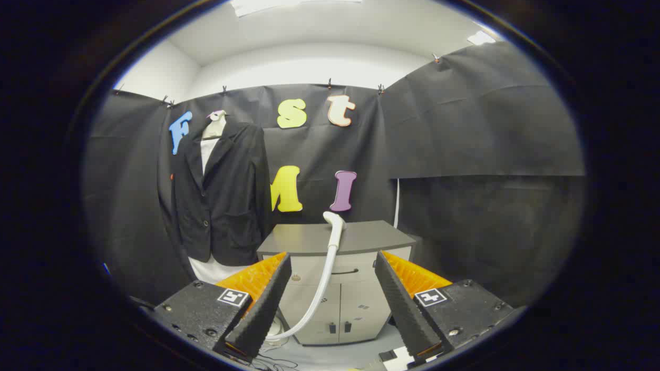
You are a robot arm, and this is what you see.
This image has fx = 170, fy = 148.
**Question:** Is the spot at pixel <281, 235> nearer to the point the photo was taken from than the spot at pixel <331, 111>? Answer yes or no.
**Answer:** yes

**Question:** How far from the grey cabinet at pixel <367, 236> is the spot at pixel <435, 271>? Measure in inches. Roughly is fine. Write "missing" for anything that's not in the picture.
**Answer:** 22 inches

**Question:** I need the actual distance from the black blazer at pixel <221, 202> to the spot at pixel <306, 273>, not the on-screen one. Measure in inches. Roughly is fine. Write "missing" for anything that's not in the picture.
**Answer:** 16 inches

